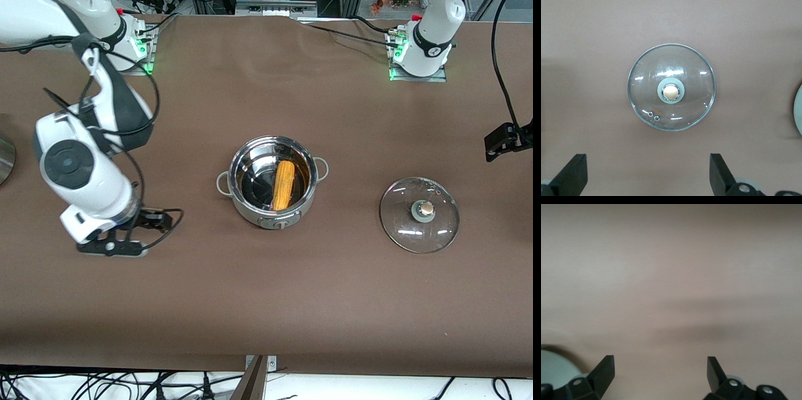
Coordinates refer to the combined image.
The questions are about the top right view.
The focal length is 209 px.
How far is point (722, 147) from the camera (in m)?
0.60
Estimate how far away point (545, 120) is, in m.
0.61
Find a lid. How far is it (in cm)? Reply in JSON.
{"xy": [671, 86], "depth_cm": 55.5}
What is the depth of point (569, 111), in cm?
60.1
